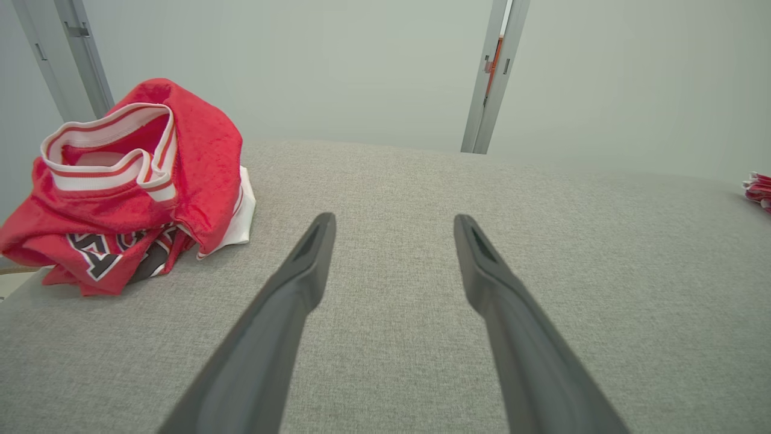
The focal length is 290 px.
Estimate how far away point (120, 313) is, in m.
0.205
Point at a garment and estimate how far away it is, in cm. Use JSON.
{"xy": [161, 181], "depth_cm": 19.9}
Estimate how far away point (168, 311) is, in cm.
20.9
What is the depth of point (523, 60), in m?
0.700
